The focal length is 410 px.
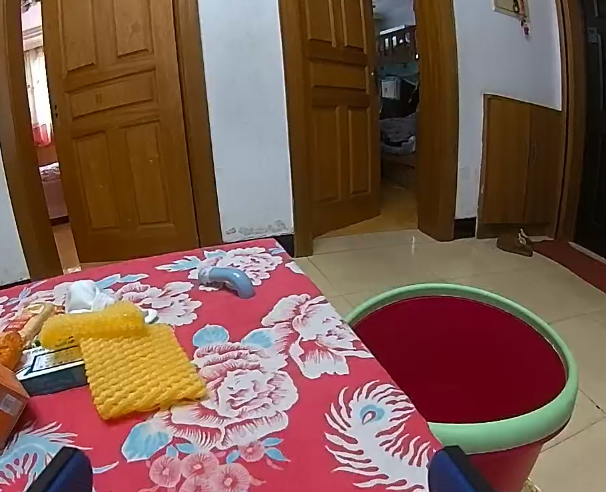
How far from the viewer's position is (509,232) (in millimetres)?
2423

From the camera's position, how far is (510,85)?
2146mm

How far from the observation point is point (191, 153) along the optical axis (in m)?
1.871

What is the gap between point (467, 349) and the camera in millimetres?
446

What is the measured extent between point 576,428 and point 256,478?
43.11 inches

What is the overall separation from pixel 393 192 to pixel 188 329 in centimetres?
337.4

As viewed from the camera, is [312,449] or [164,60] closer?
[312,449]

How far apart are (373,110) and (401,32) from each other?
205.0 cm

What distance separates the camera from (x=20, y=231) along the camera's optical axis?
1.619 metres

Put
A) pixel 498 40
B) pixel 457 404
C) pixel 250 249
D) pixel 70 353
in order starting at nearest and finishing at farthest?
pixel 70 353 → pixel 457 404 → pixel 250 249 → pixel 498 40

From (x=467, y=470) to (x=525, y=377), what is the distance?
36.9 centimetres

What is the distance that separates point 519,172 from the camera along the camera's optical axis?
2.314 metres

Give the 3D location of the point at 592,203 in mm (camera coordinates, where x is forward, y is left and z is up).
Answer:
(2285, -1968, 406)

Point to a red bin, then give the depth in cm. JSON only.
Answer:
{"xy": [464, 363], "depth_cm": 45.1}

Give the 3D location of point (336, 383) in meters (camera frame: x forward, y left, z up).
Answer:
(0.269, -0.024, -0.093)

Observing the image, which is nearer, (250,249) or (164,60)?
(250,249)

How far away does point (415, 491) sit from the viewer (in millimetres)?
177

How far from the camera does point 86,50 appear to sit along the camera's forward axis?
71.07 inches
